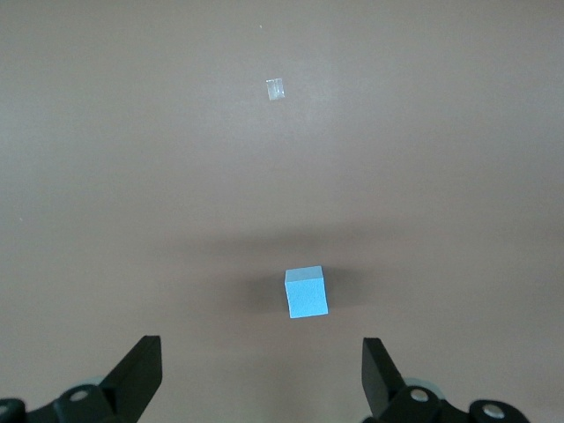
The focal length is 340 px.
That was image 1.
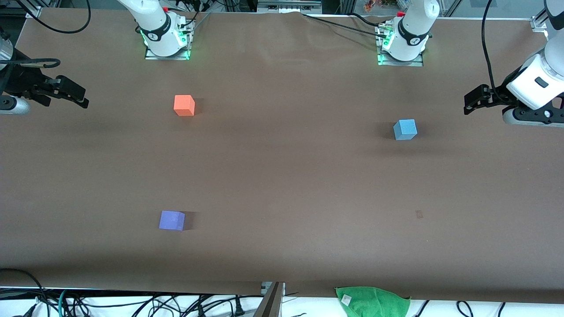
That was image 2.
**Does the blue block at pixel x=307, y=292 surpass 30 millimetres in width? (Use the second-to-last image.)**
Yes

